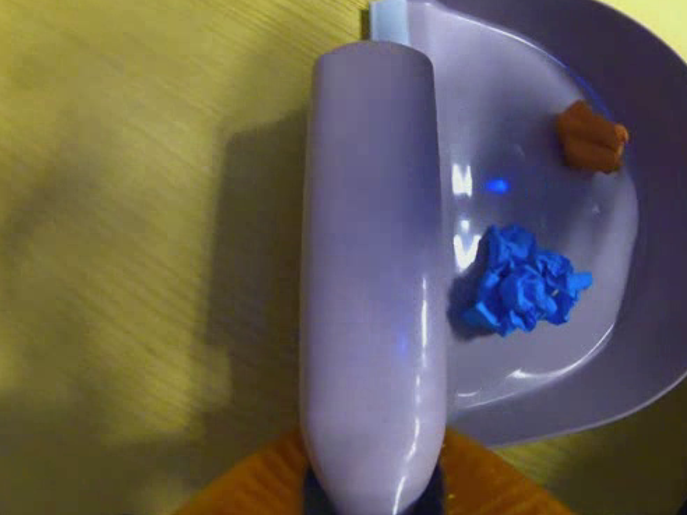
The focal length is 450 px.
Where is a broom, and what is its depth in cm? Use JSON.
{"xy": [373, 257], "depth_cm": 10.8}
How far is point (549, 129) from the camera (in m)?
0.200
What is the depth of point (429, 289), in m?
0.109
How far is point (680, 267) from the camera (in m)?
0.194
